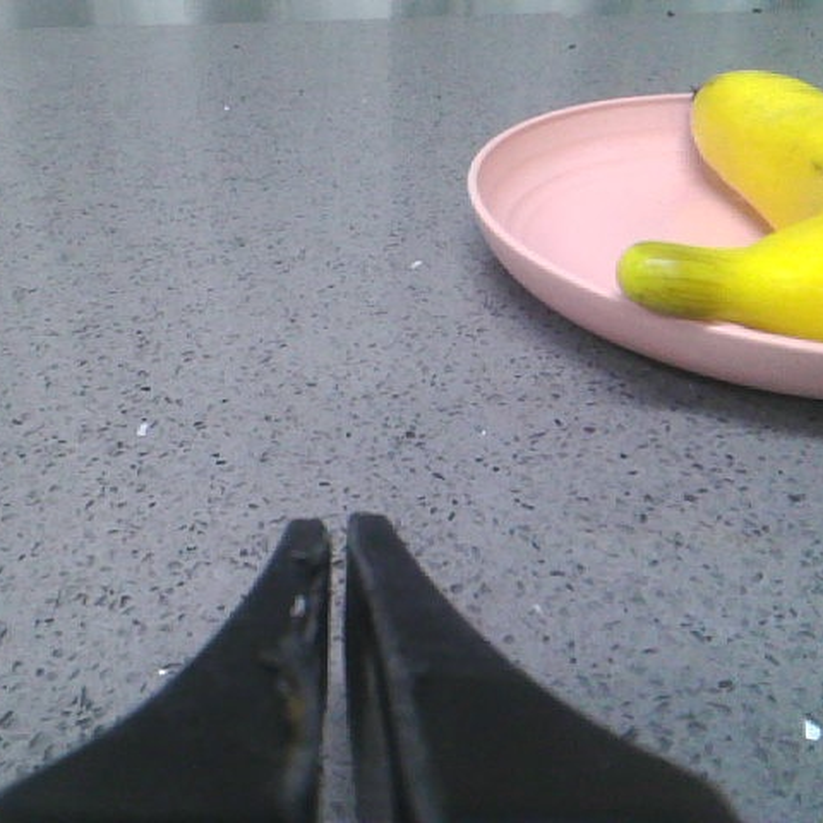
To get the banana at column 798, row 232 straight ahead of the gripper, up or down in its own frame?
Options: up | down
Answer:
up
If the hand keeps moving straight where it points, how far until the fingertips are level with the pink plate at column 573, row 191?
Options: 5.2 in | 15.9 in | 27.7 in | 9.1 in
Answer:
9.1 in
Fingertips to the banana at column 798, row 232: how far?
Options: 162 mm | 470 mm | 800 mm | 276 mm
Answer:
162 mm
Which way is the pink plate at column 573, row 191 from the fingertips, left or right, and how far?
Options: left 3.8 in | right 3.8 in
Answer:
right 3.8 in
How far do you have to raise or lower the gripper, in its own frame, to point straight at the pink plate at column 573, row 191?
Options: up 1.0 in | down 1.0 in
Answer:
up 1.0 in
